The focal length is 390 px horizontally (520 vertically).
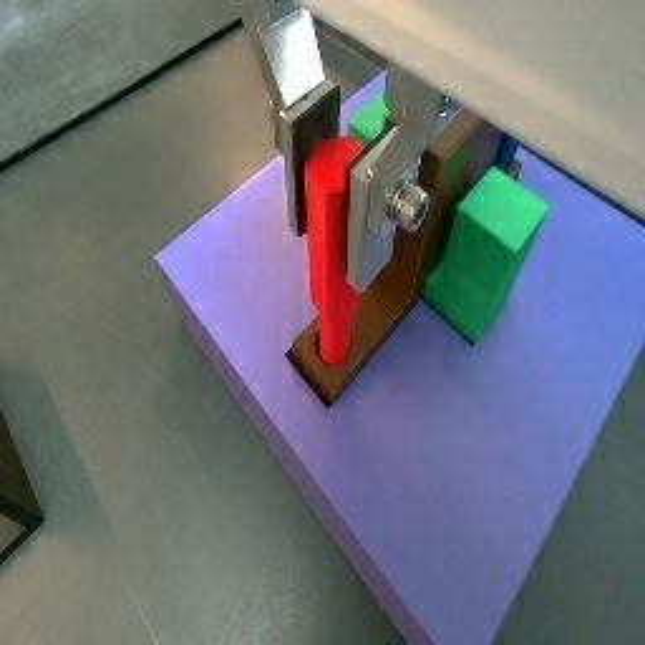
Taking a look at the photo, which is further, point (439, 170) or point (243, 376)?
point (243, 376)

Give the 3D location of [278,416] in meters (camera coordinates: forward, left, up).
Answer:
(0.196, 0.018, -0.035)

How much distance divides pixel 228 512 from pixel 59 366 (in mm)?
149

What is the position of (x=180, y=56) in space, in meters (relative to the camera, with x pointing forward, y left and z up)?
(0.435, 0.151, 0.222)

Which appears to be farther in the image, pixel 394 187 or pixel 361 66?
pixel 361 66

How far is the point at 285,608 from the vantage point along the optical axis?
0.680 ft

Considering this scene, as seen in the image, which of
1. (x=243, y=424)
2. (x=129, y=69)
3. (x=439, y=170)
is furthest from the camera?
(x=129, y=69)

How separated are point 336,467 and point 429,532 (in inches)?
1.80

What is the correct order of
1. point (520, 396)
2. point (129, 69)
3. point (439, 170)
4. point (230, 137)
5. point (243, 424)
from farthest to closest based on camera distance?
point (129, 69) > point (230, 137) > point (243, 424) > point (520, 396) > point (439, 170)

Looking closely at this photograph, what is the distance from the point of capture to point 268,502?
0.23 m

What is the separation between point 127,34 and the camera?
0.41 metres

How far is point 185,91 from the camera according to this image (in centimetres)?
41.1

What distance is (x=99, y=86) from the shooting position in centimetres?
39.6

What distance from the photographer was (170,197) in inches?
13.55

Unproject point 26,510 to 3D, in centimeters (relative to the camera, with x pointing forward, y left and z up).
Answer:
(21.6, 16.1, -7.9)

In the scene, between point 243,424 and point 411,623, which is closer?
point 411,623

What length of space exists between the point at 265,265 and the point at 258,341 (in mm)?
41

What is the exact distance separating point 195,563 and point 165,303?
14.3cm

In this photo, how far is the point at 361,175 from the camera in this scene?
0.386 feet

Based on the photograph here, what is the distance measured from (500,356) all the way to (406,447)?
0.215 feet

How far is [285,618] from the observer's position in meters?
0.20

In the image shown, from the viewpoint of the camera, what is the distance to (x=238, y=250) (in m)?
0.24

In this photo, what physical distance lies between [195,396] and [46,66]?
308mm
